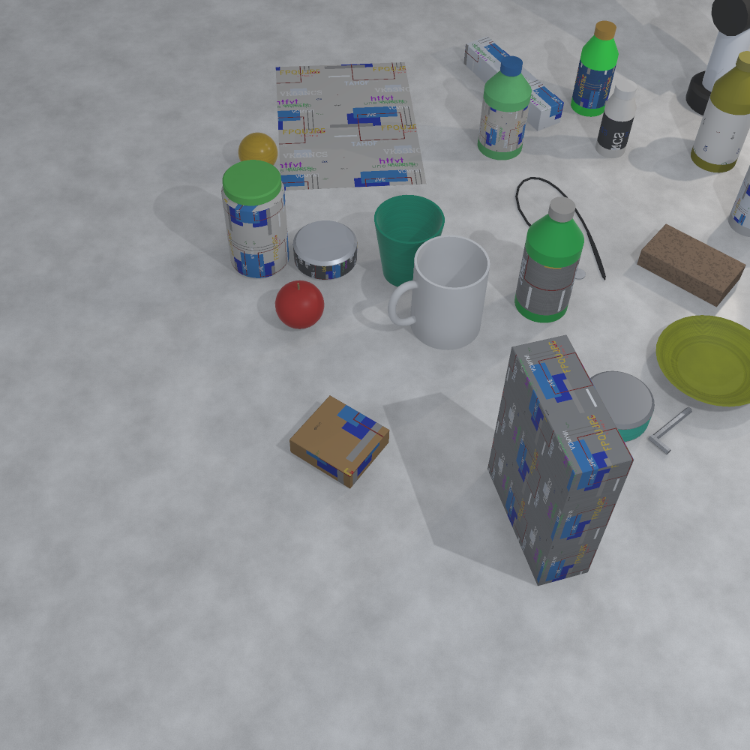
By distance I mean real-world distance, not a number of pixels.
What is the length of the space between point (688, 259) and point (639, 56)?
0.499m

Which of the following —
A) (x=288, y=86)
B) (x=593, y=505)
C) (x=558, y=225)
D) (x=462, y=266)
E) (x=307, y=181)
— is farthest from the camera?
(x=288, y=86)

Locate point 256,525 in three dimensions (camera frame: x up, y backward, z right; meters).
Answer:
(-0.165, -1.082, -0.129)

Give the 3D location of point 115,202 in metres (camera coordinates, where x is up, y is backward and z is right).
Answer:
(0.243, -1.394, -0.366)

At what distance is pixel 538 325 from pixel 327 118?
1.650 feet

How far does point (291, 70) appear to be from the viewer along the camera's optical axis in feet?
5.226

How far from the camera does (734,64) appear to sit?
4.838 ft

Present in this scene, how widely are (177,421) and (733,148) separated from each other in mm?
881

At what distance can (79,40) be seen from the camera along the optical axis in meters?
1.634

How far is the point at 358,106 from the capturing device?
153.7 cm

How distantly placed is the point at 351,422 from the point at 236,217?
30.1 centimetres

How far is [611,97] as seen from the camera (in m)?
1.414

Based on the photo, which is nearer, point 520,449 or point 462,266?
point 520,449

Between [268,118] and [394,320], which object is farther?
[268,118]

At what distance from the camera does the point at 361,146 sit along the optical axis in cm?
147.9

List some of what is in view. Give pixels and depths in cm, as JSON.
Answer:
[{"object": "hex key", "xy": [667, 429], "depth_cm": 116.2}, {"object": "bottle", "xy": [595, 71], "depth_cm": 146.9}]

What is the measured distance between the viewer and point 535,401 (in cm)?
92.5

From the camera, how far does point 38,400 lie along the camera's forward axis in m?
1.180
